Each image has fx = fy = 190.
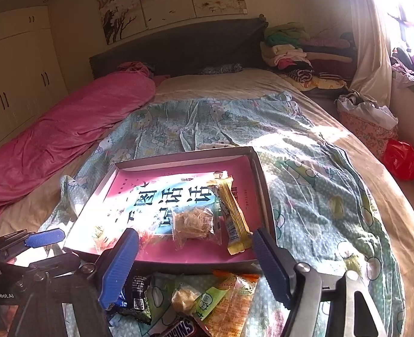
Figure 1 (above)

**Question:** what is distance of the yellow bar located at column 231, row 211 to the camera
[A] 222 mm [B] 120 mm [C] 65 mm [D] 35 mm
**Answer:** A

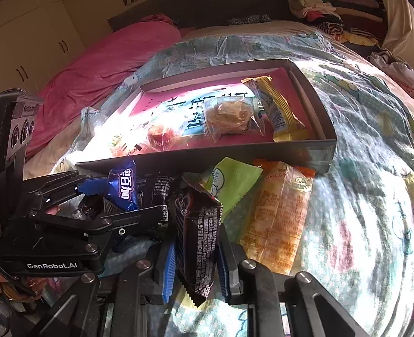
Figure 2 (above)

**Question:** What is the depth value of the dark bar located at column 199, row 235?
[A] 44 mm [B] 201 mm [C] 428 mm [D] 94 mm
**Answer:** D

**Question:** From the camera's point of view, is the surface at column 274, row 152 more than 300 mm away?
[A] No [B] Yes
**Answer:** A

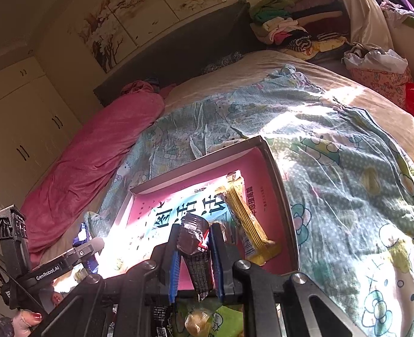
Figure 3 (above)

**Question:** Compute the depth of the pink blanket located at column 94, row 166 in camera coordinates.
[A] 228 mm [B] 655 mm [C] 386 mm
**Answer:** B

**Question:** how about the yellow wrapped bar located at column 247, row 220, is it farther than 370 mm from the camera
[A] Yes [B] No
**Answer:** B

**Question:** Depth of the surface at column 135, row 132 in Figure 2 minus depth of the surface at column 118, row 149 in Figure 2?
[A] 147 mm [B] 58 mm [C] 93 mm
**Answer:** B

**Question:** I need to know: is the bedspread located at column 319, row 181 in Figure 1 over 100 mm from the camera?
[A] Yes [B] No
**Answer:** A

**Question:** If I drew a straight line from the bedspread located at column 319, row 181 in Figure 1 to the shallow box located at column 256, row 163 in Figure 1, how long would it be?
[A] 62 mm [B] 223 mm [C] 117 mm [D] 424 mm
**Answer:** C

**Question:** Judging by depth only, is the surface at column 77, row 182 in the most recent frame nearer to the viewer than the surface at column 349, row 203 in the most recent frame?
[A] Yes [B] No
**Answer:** B

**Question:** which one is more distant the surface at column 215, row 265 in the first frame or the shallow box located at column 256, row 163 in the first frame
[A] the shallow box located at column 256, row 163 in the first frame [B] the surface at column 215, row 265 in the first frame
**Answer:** A

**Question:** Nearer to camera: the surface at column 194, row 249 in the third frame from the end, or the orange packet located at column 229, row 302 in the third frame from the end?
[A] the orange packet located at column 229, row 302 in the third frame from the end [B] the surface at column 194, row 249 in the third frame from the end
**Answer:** A

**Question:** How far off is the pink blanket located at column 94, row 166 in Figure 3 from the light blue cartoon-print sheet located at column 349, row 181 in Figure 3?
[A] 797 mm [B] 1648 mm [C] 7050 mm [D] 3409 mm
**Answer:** A

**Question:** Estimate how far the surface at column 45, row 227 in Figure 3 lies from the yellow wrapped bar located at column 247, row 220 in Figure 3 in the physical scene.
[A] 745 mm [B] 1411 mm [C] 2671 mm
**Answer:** A

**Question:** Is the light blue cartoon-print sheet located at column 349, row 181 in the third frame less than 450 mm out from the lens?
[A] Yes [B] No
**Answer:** A

